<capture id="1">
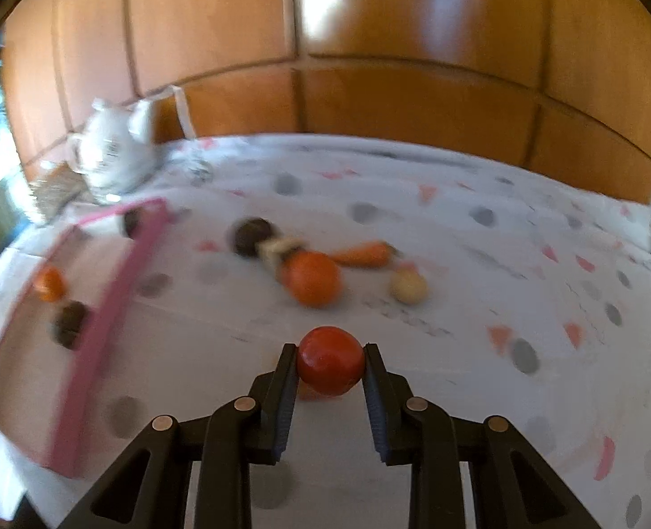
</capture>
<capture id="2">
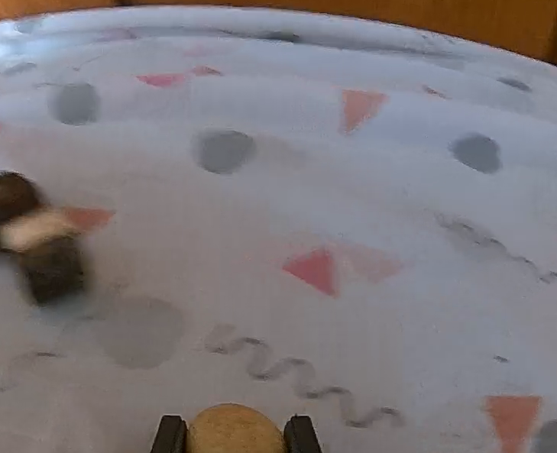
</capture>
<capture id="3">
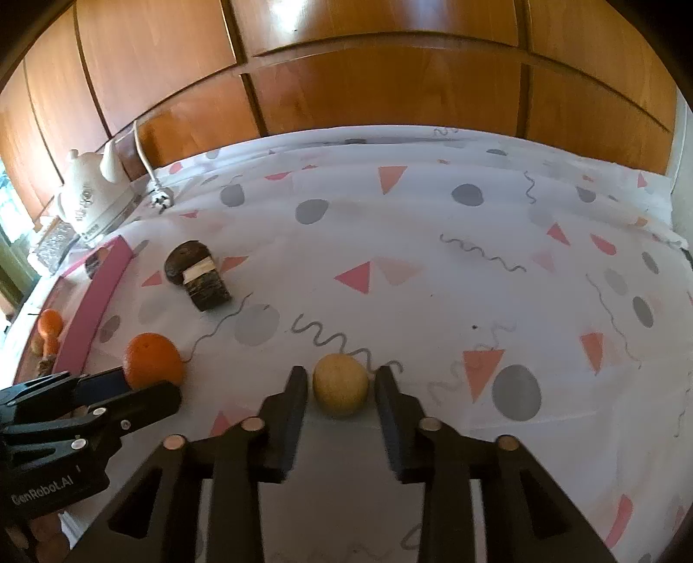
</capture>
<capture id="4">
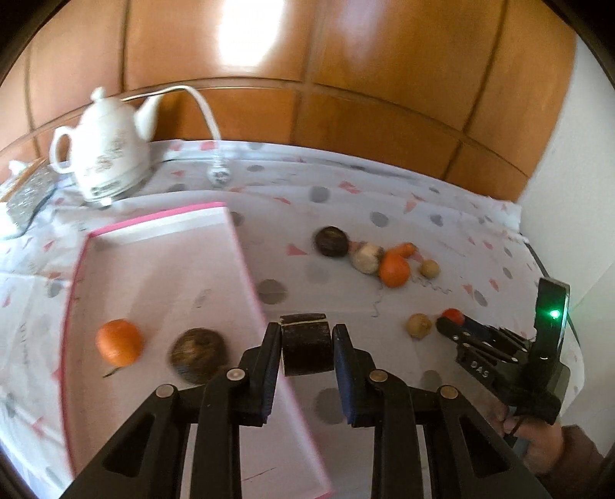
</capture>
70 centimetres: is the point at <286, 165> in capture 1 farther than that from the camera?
No.

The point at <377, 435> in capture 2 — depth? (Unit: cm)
~12.9 centimetres.

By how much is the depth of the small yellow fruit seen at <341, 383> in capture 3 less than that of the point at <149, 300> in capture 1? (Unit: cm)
9.1 centimetres.

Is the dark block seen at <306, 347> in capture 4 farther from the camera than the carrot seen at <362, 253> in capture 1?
No.

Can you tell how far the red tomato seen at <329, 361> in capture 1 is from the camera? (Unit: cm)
~9.9 centimetres.

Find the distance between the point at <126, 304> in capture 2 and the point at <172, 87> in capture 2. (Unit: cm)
~13.5 centimetres.

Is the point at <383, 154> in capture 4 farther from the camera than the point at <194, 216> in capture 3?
Yes.

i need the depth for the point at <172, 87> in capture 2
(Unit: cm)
~24.6 centimetres.

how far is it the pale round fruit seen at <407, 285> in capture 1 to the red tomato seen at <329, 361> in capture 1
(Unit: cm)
~10.6 centimetres.

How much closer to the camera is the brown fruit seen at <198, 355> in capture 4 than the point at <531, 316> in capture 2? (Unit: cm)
2.7 centimetres.

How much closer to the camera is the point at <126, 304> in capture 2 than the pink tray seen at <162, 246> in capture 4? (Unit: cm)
7.1 centimetres.

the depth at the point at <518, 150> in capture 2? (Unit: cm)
~24.4 centimetres.

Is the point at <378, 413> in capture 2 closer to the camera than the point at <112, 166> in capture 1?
Yes.

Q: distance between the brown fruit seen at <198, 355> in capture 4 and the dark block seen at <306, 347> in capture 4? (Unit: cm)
~8.4 centimetres.

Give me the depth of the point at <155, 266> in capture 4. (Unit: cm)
~21.3 centimetres.

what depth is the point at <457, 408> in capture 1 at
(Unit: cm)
~13.1 centimetres.

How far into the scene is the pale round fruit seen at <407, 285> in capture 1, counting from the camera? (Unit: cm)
~18.7 centimetres.

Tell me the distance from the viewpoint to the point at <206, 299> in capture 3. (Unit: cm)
~15.6 centimetres.

